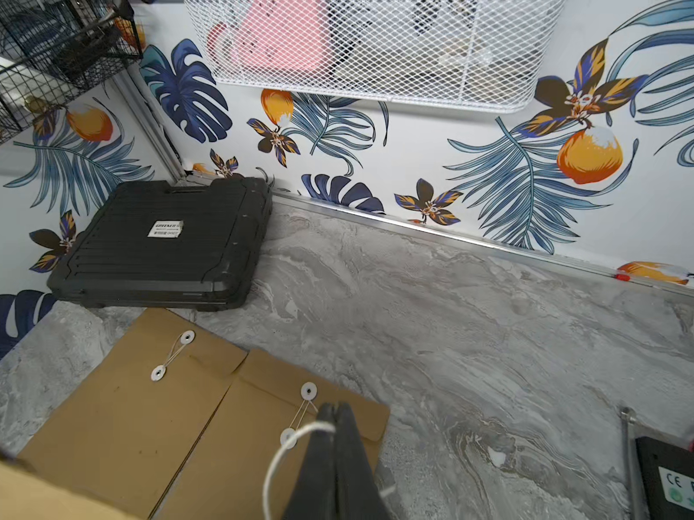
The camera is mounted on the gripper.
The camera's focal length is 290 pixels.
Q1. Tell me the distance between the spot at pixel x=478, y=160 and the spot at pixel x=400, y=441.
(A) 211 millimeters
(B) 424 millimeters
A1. (B) 424 millimeters

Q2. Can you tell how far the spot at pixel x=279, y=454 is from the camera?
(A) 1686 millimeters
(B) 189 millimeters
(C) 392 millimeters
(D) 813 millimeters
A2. (C) 392 millimeters

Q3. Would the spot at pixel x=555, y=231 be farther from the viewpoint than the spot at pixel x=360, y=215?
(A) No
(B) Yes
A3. (A) No

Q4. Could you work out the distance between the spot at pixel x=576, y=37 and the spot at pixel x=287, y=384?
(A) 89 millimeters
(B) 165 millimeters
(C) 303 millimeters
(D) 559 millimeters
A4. (D) 559 millimeters

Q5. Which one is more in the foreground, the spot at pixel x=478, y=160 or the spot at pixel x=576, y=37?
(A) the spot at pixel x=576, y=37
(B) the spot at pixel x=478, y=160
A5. (A) the spot at pixel x=576, y=37

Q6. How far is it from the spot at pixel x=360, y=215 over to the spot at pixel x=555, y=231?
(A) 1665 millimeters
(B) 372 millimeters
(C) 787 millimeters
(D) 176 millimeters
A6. (B) 372 millimeters

